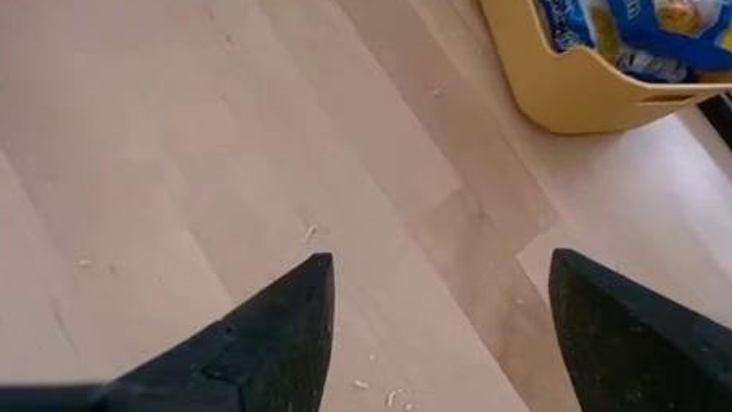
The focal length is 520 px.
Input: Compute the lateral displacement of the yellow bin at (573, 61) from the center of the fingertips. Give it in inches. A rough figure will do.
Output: 3 in to the right or so.
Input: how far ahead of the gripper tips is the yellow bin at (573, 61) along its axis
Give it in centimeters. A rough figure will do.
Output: 19 cm from the fingertips.
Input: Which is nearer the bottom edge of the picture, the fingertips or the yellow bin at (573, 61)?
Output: The fingertips are closer to the bottom edge than the yellow bin at (573, 61).
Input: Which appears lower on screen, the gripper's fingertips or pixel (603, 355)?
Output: Pixel (603, 355) is lower in the photo.
